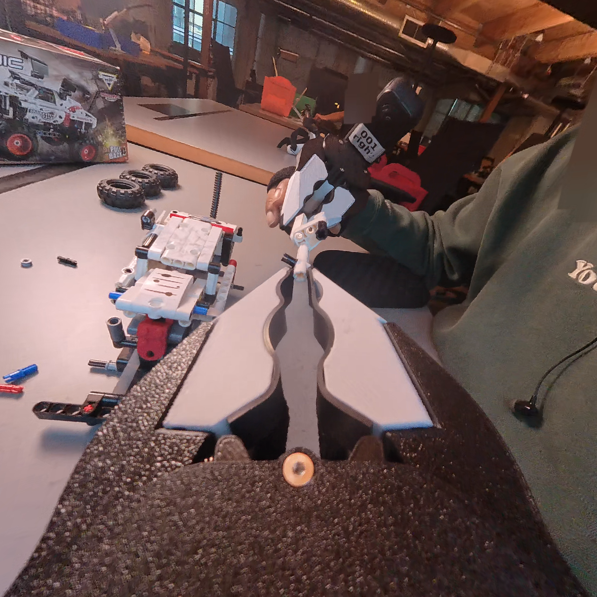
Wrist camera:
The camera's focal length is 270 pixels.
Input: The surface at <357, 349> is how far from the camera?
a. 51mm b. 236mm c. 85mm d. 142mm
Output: c.
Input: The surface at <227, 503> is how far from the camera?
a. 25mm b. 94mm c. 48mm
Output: c.
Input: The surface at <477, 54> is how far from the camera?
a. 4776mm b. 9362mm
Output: a.
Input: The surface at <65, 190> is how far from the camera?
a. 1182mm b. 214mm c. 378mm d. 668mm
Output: c.
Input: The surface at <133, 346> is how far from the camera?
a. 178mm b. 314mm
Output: a.
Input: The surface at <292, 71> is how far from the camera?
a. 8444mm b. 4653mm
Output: b.
